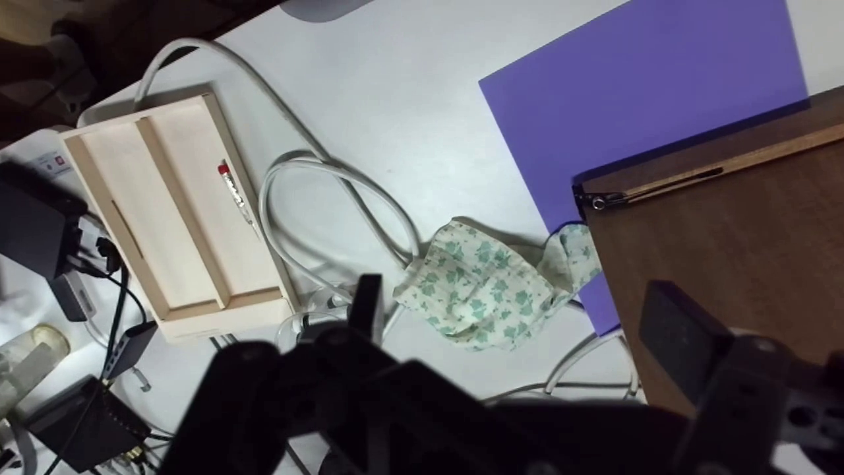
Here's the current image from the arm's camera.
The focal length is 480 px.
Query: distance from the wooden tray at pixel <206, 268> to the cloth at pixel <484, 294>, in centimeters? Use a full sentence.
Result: The distance separating the wooden tray at pixel <206, 268> and the cloth at pixel <484, 294> is roughly 34.4 centimeters.
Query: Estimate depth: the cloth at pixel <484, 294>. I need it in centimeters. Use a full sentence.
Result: From the lens, the cloth at pixel <484, 294> is about 53.0 centimeters away.
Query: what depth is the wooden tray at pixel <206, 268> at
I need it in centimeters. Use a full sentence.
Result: The wooden tray at pixel <206, 268> appears at a camera distance of 59.9 centimeters.
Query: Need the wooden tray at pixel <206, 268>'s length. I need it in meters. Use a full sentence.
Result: The physical length of the wooden tray at pixel <206, 268> comes to roughly 0.281 meters.
